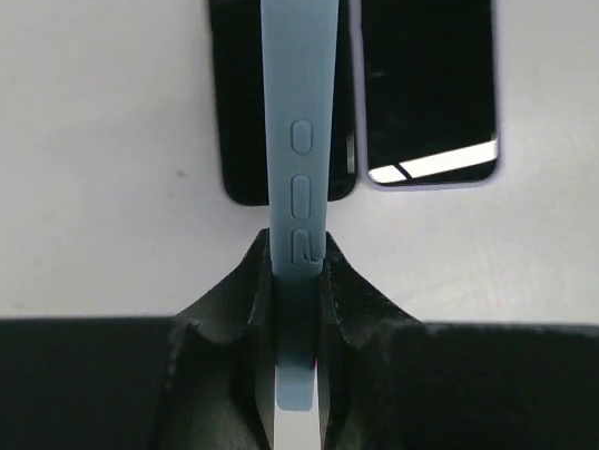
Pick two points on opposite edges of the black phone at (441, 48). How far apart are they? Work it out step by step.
Actual size ≈ 7.0 cm
Opposite edges: (359, 52), (493, 46)
Size in pixels = √((493 − 359)² + (52 − 46)²) = 134 px
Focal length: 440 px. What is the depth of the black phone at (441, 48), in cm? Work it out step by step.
Distance from the camera = focal length × actual size ÷ size in pixels = 440 × 7.0 ÷ 134 = 23.0 cm
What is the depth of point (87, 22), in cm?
24.7
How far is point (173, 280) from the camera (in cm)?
25.6
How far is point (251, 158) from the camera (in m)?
0.238
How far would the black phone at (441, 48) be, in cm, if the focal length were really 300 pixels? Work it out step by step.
Distance from the camera = focal length × actual size ÷ size in pixels = 300 × 7.0 ÷ 134 = 15.7 cm
